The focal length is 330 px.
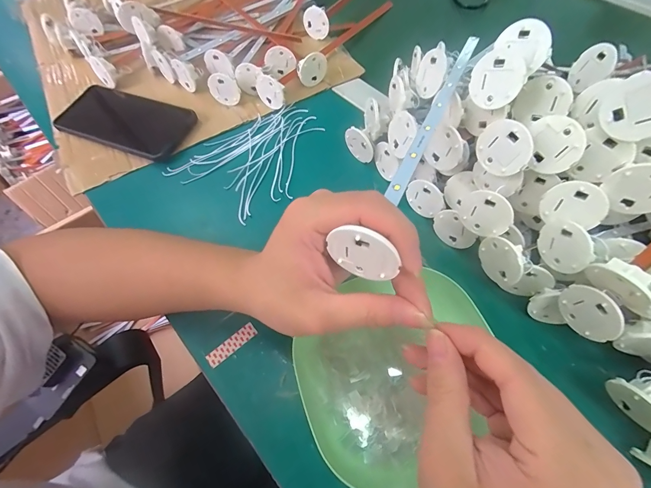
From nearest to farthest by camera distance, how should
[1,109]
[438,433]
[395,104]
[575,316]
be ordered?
[438,433] < [575,316] < [395,104] < [1,109]

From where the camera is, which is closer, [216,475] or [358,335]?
[358,335]

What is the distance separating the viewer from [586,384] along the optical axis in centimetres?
24.7

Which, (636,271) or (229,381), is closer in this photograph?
(636,271)

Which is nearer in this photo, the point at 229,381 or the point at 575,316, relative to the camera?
the point at 575,316

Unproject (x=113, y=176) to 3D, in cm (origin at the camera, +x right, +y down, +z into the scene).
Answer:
(-23.8, -7.5, 36.7)

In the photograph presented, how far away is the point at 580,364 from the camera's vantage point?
252mm

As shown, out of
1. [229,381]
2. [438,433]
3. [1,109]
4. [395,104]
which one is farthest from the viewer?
[1,109]

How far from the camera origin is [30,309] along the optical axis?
259 millimetres

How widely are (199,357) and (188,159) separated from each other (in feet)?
0.712

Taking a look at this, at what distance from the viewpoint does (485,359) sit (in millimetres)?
146

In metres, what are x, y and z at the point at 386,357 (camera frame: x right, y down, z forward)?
(0.047, 0.088, 0.254)

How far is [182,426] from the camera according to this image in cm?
40.2

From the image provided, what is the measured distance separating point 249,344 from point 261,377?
2.9 centimetres

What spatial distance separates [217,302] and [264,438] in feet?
0.351

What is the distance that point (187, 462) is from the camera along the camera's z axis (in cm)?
38.3

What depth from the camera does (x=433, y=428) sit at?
0.488ft

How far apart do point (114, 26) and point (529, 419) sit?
0.680 meters

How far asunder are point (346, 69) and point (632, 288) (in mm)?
378

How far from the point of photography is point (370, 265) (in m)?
0.167

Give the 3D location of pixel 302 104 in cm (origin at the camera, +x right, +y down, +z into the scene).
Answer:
(-2.8, -17.0, 40.1)

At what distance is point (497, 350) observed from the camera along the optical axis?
0.145 metres

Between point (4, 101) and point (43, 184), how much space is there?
0.563m
